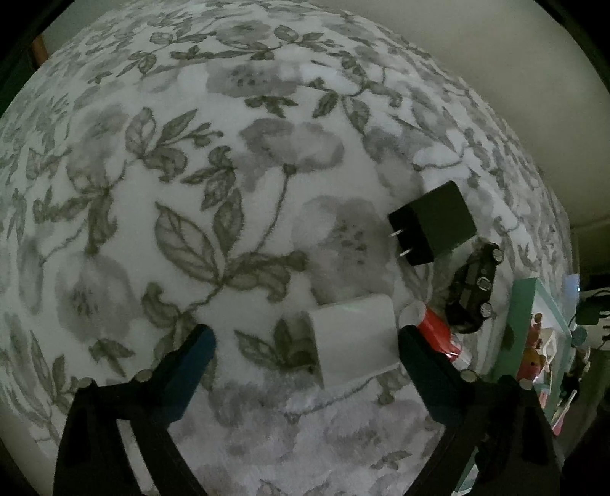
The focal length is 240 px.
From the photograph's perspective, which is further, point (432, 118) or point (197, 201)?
point (432, 118)

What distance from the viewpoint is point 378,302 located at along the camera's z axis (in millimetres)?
109

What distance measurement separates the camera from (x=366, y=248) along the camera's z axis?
141mm

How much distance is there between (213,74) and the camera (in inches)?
5.05

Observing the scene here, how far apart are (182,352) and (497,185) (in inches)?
12.48

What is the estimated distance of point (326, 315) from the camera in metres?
0.110

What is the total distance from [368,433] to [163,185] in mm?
208

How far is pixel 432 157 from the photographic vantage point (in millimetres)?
158

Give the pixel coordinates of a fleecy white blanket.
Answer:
(236, 214)

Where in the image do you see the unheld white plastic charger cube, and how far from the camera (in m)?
(353, 340), 0.108 m

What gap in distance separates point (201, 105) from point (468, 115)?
0.311 metres

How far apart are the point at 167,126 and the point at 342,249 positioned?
147mm

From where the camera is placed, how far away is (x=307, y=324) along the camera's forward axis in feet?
0.415

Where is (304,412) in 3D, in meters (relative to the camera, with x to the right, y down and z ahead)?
(0.000, 0.089, 0.118)

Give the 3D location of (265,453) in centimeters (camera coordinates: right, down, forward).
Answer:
(-2.4, 11.8, 10.9)

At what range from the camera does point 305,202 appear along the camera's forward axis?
0.137 metres

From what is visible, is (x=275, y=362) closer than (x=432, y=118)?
Yes

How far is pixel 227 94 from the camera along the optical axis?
0.444 ft

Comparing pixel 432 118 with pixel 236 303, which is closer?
pixel 236 303
